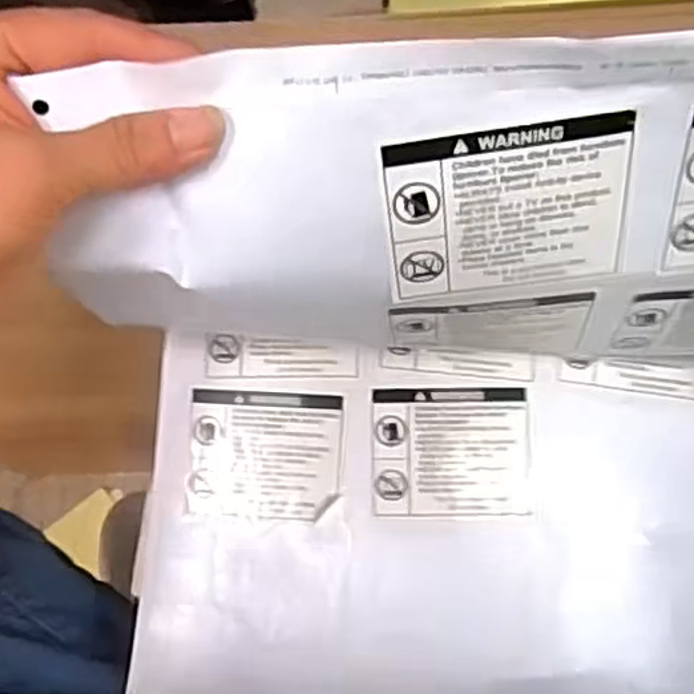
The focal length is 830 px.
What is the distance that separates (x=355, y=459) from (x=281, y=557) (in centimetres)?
6.5

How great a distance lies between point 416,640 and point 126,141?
0.938ft

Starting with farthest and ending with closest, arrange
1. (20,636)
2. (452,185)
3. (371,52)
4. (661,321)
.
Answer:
1. (20,636)
2. (661,321)
3. (452,185)
4. (371,52)

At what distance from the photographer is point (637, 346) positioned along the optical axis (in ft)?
1.199

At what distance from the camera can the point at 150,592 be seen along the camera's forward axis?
0.426m

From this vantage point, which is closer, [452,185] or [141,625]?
[452,185]

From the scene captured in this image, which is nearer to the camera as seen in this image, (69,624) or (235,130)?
(235,130)

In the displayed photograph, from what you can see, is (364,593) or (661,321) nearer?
(661,321)

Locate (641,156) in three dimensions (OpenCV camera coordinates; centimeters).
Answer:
(9.5, -6.1, 27.1)

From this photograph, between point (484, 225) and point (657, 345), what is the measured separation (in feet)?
0.412

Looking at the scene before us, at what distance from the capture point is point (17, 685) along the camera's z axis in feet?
1.324

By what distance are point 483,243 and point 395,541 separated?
0.189m

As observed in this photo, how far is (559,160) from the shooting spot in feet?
0.883

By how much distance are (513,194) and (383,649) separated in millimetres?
249

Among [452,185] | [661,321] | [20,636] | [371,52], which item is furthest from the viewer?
[20,636]

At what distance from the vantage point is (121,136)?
247 millimetres

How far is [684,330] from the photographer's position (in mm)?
350

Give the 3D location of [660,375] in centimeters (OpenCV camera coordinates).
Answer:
(16.4, 1.6, 43.2)

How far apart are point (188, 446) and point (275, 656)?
118 mm

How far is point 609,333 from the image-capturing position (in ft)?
1.156

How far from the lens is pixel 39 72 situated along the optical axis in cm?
24.4

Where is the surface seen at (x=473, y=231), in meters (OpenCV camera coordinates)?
(0.044, -0.039, 0.287)

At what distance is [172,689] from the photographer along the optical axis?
1.360 feet
